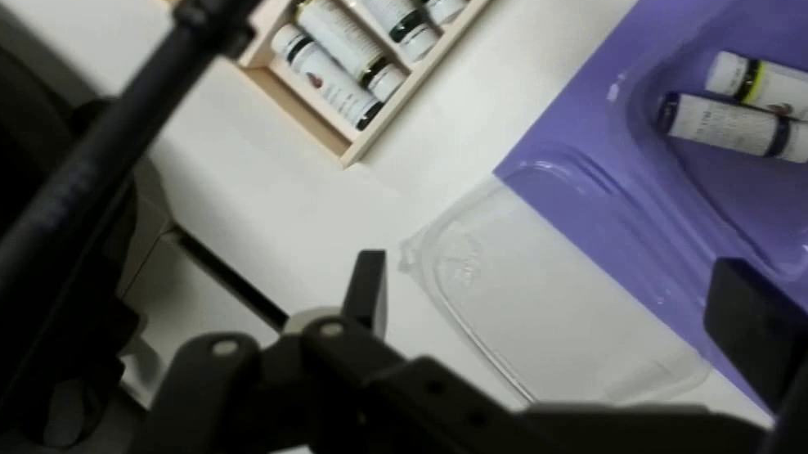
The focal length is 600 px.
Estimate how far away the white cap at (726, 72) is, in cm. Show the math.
Physical span ≈ 2.1 cm
Edges: (720, 94), (733, 54)
Span in pixels = √((733 - 720)² + (94 - 54)²) = 42 px
Distance from the camera = focal length × physical span / span in pixels = 600 × 2.1 / 42 = 30.0 cm
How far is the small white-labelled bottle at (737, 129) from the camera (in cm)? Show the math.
Physical span ≈ 2.3 cm
Edges: (733, 149), (743, 106)
Span in pixels = √((743 - 733)² + (149 - 106)²) = 44 px
Distance from the camera = focal length × physical span / span in pixels = 600 × 2.3 / 44 = 31.4 cm
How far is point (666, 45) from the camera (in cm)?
33.8
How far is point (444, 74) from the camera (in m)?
0.373
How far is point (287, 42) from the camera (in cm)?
37.2
